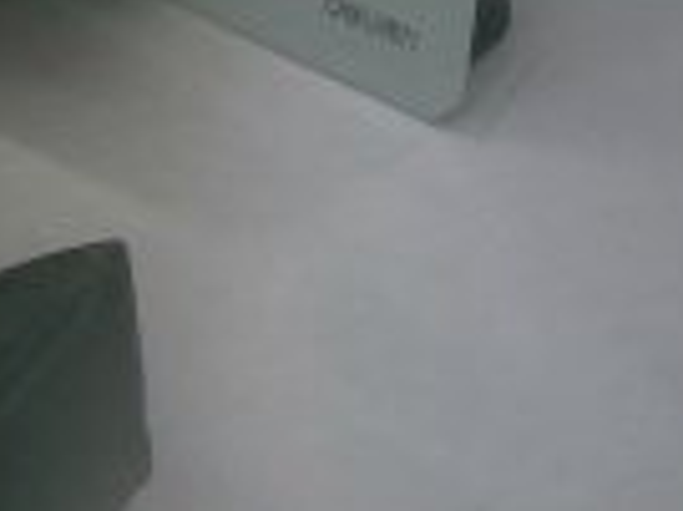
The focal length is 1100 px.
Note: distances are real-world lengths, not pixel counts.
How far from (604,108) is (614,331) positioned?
0.05 m

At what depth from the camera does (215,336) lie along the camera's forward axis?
17.4cm

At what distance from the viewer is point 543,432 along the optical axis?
0.15m

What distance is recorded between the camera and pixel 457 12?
181mm

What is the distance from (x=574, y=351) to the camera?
0.16m

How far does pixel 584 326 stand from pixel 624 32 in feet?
0.22

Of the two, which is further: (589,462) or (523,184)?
(523,184)

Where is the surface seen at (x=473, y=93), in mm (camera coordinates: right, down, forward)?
(24, -29, 198)

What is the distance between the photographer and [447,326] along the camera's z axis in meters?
0.17

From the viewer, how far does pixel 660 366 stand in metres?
0.15

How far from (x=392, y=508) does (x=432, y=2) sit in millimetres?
84

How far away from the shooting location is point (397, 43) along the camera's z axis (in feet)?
0.64

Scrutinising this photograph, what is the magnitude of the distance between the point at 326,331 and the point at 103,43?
0.302 ft

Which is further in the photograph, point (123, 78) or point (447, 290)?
point (123, 78)

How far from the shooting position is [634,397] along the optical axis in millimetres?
150

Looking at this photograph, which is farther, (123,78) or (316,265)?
(123,78)

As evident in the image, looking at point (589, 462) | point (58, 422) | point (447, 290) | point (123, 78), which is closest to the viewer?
point (58, 422)

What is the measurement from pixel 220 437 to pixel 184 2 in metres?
0.10

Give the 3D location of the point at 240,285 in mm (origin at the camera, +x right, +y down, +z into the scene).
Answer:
(-15, 5, 180)

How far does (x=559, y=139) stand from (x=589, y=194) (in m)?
0.01

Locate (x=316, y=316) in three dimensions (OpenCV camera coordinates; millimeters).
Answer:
(-3, 9, 173)

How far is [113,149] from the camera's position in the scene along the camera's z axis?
0.683 ft

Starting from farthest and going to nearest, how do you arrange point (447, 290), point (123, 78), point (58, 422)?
1. point (123, 78)
2. point (447, 290)
3. point (58, 422)
